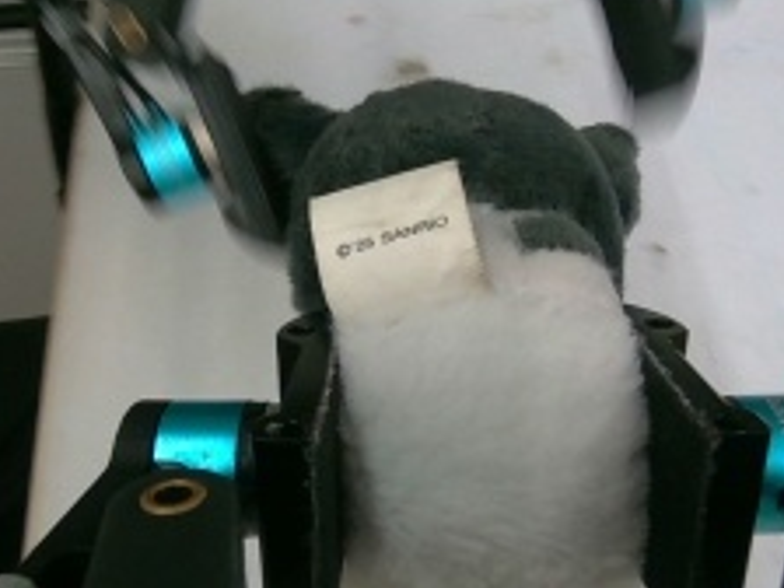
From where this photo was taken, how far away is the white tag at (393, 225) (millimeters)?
Depth: 95 millimeters.

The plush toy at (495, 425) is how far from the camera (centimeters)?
It's 8.7 centimeters away.

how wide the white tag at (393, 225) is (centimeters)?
The white tag at (393, 225): about 1.9 centimeters.

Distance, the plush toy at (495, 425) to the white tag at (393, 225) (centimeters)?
About 2.8 centimeters, straight-line.

